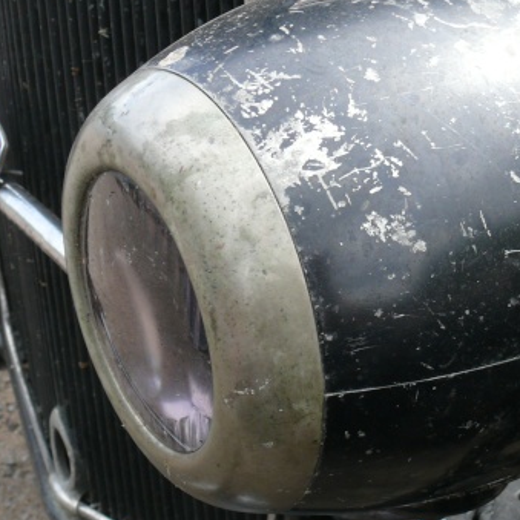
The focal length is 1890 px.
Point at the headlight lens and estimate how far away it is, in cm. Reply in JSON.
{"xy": [149, 313], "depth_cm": 94.2}
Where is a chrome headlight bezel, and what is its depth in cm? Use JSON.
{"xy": [223, 284], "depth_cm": 85.3}
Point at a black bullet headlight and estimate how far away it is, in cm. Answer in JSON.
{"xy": [413, 224], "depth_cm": 86.0}
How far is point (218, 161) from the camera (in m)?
0.858
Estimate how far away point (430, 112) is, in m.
0.875
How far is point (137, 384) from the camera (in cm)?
97.0
